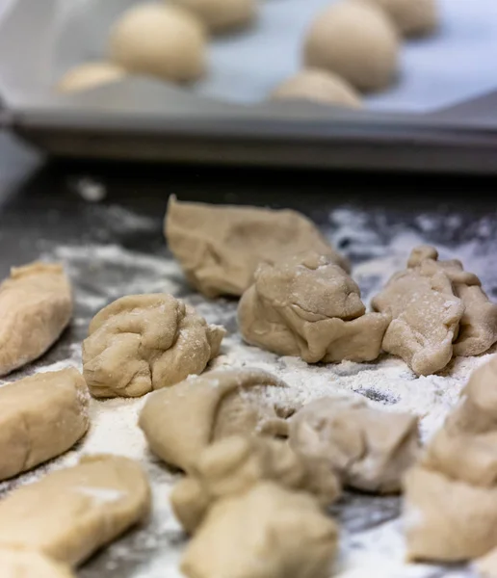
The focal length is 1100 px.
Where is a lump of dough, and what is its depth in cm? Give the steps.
Position in the image: (236, 243)
Edge pixels: (169, 243), (326, 241)
Apparent span = sqrt((326 - 169)^2 + (243 - 241)^2) = 157 px
True span ≈ 8.6 cm
Distance = focal length * true span / apparent span = 1100 * 8.6 / 157 = 60.3 cm
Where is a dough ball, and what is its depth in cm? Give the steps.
Position in the image: (318, 89)
Edge pixels: (276, 87), (358, 95)
Apparent span = sqrt((358 - 276)^2 + (95 - 87)^2) = 82 px
True span ≈ 5.4 cm
Distance = focal length * true span / apparent span = 1100 * 5.4 / 82 = 72.4 cm
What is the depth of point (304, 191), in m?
0.708
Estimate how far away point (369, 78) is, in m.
0.779
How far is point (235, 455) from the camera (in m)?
0.438
